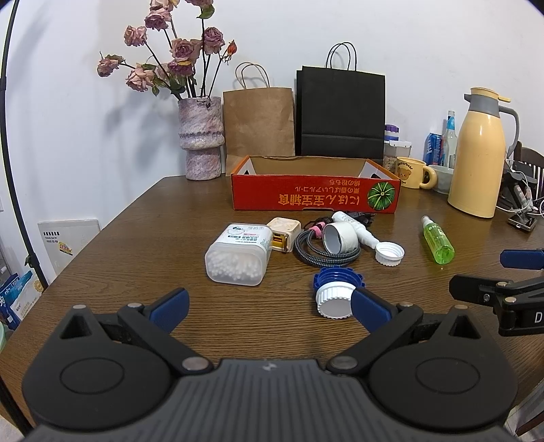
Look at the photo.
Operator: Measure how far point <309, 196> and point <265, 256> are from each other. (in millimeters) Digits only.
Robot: 224
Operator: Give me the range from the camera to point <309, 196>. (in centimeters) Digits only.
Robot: 47
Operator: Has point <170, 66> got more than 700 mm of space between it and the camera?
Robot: no
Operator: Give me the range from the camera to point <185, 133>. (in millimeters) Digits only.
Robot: 642
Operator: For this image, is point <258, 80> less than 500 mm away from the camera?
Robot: no
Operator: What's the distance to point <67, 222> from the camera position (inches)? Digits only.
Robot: 33
